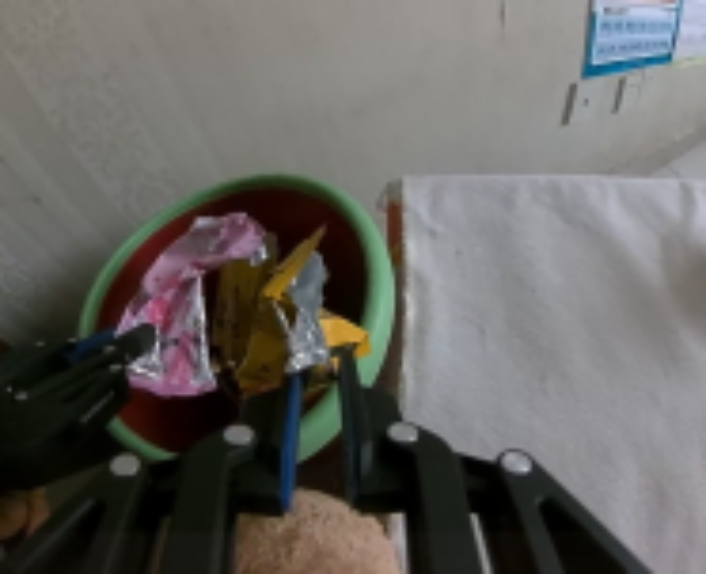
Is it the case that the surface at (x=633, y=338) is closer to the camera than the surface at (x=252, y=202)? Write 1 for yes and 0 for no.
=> 1
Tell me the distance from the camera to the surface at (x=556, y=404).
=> Approximately 194 millimeters.
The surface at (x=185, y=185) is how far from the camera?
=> Maybe 368 millimeters.
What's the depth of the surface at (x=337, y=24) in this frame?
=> Depth: 292 millimeters.
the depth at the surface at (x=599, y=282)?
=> Its depth is about 228 millimeters.
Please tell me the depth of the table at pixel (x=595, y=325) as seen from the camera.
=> Estimated at 214 millimeters.
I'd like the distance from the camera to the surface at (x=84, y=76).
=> I'd estimate 225 millimeters.
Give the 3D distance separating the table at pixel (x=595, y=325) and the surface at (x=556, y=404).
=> Around 64 millimeters, point to point.
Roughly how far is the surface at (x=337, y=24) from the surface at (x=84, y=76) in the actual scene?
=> My estimate is 245 millimeters.
